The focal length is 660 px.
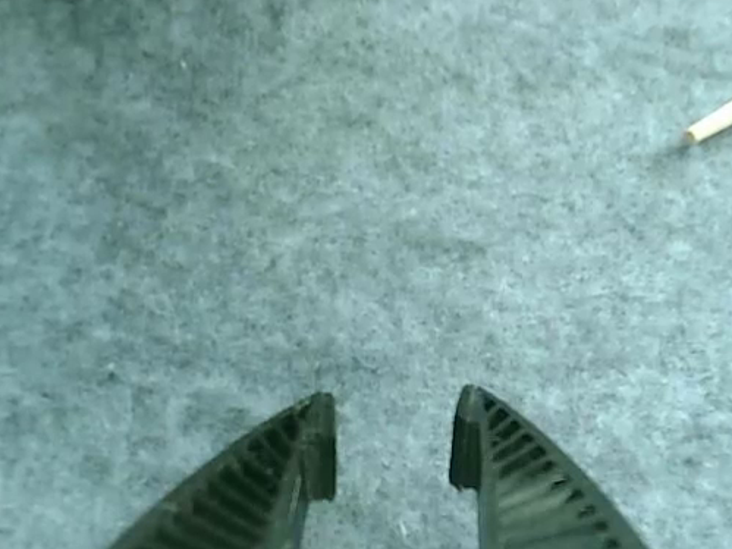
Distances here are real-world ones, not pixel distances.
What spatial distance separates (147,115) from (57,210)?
0.090 ft

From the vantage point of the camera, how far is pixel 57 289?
13.8 centimetres

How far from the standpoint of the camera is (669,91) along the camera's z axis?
0.160 m

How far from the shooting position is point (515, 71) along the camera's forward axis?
156 millimetres

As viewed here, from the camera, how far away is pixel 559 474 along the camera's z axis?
94 mm

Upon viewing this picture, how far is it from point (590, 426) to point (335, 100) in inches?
3.65

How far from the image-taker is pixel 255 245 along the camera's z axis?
0.472 ft

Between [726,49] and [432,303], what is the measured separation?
3.92 inches

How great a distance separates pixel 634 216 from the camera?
0.505ft

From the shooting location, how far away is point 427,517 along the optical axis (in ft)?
0.456

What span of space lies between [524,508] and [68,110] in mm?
121

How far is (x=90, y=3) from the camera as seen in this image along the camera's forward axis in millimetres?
148

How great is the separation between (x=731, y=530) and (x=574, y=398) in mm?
46

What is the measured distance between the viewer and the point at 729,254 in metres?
0.155

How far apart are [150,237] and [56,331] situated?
2.6cm

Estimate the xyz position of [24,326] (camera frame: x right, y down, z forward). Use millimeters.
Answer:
(-69, 11, 137)

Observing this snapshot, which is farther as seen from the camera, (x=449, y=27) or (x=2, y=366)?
(x=449, y=27)

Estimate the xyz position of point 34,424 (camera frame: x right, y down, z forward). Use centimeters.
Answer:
(-6.6, 3.0, 13.4)

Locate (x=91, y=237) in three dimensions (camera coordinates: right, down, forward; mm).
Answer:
(-57, -8, 141)
